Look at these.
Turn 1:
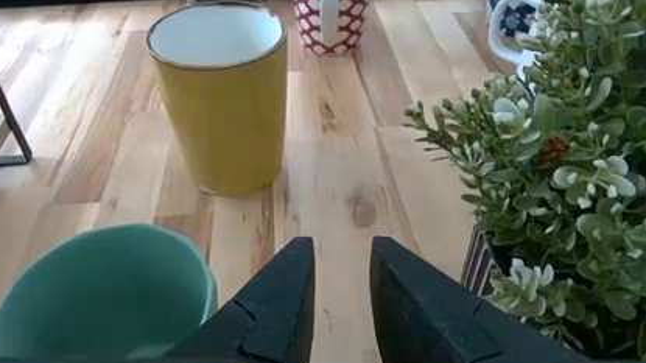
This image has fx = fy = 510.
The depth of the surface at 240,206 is 37.5 centimeters.
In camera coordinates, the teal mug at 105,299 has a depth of 23.9 centimeters.
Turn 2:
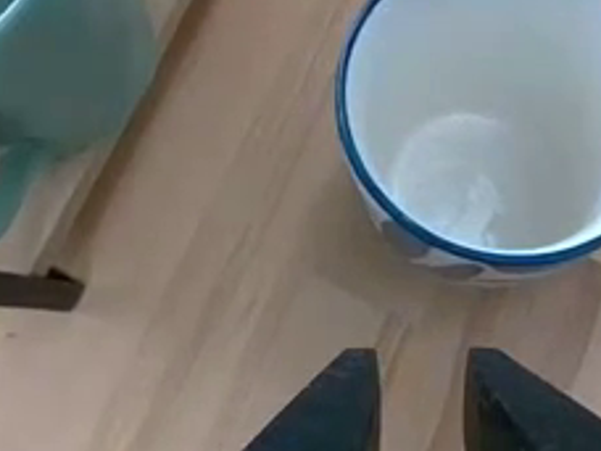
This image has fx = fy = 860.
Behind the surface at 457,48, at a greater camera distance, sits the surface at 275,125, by 6.4 centimeters.
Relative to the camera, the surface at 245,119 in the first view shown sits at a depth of 33.1 centimeters.
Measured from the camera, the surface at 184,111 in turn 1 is 32.7 centimeters away.
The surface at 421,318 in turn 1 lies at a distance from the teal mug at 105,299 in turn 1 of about 20.7 centimeters.
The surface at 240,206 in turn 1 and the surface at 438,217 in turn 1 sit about 14.5 centimeters from each other.
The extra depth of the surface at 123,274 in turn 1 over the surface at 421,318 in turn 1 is 16.3 centimeters.
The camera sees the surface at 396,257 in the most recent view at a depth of 30.6 centimeters.
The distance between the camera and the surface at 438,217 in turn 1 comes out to 36.7 centimeters.
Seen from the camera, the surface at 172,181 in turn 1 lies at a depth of 39.6 centimeters.
